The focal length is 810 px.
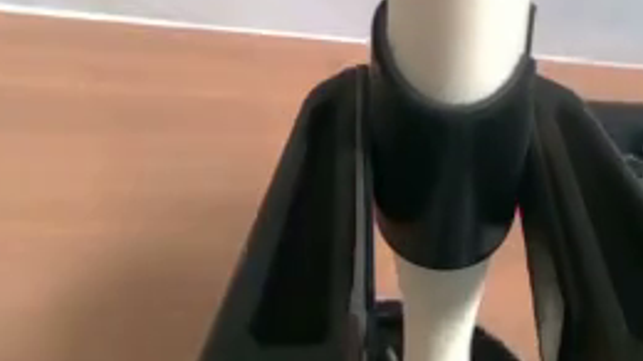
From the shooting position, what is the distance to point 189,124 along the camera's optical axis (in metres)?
0.702

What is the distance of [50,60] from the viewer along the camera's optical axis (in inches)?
27.25

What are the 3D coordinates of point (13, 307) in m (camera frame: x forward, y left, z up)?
(0.537, 0.198, -0.082)

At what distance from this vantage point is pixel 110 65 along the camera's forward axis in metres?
0.717

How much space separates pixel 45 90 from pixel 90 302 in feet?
0.668

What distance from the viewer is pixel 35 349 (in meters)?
0.525

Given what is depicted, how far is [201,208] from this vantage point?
0.647m

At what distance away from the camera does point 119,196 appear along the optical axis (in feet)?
2.053

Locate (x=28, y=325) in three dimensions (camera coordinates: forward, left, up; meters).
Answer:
(0.532, 0.187, -0.092)

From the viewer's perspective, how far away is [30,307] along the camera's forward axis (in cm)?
54.2

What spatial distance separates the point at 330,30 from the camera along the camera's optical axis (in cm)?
86.4

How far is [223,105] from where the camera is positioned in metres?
0.735

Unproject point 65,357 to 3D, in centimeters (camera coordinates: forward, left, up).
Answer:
(52.8, 16.2, -11.2)
